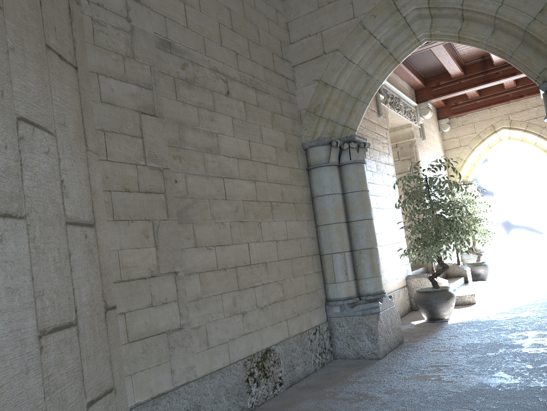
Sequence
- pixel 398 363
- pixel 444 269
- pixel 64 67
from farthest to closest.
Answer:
pixel 444 269
pixel 398 363
pixel 64 67

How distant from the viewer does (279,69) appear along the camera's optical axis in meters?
3.69

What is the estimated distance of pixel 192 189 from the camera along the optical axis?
261 centimetres

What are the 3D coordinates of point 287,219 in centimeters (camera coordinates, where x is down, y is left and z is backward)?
(-6, -10, -345)

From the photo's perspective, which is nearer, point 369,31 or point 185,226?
point 185,226

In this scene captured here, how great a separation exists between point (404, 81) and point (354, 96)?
3.67 metres

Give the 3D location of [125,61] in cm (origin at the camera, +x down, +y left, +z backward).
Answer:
(-81, 73, -232)

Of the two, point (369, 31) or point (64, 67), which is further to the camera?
point (369, 31)

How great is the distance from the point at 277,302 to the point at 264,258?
32 cm

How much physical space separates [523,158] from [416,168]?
21.4ft

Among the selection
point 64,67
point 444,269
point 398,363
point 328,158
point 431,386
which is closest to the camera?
point 64,67

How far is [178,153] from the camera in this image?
2.55 m

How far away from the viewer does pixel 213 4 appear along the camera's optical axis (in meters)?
3.05

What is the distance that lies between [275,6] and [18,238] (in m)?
3.09

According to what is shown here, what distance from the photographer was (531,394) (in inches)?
94.3

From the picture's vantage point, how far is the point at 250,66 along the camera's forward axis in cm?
333

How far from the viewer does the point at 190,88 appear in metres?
2.73

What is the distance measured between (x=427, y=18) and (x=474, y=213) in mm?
4876

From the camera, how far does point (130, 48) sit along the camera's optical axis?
237 centimetres

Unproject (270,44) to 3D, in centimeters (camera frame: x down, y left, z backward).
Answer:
(-141, 2, -363)

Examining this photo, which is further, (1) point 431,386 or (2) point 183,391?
(1) point 431,386

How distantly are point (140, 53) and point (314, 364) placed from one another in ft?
7.71

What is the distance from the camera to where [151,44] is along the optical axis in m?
2.50
